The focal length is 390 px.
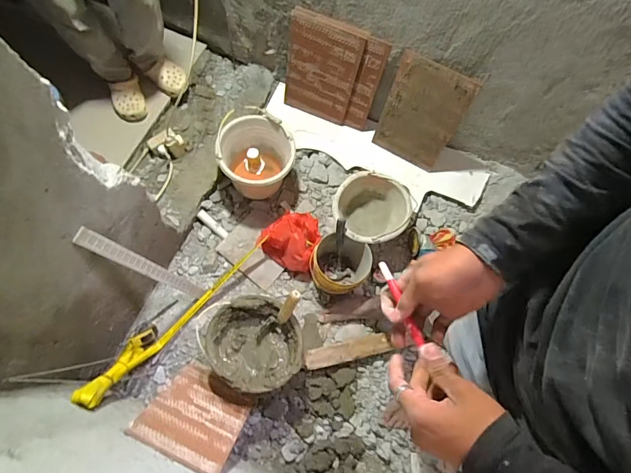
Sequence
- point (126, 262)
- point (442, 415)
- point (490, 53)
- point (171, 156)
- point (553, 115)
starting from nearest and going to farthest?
1. point (442, 415)
2. point (126, 262)
3. point (490, 53)
4. point (553, 115)
5. point (171, 156)

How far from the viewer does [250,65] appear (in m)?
1.464

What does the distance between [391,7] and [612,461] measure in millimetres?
1073

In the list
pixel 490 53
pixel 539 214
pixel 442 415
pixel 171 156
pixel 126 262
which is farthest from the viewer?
pixel 171 156

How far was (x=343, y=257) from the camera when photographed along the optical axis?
4.467 ft

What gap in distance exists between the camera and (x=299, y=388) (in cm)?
123.9

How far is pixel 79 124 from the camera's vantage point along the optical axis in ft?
4.177

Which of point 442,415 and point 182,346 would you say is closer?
point 442,415

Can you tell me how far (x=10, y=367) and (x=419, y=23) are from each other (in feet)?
4.176

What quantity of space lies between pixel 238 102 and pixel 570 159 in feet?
4.185

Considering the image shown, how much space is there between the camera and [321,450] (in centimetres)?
119.1

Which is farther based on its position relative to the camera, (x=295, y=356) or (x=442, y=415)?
(x=295, y=356)

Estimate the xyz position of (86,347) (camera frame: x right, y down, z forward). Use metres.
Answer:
(-0.628, 0.304, 1.041)

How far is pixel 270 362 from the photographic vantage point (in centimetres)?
113.2

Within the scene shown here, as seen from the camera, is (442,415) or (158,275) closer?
(442,415)

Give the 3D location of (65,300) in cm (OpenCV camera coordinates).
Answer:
(-57.4, 14.7, 86.6)

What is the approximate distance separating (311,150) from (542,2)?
794 mm

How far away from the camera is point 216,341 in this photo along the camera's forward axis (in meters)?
1.124

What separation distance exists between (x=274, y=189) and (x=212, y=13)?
61.7 cm

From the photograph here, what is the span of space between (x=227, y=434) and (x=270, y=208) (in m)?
0.753

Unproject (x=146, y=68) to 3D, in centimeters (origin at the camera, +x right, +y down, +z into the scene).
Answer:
(-59.5, -59.2, 134.4)

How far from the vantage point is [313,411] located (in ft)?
4.019

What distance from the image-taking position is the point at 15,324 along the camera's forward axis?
756 mm
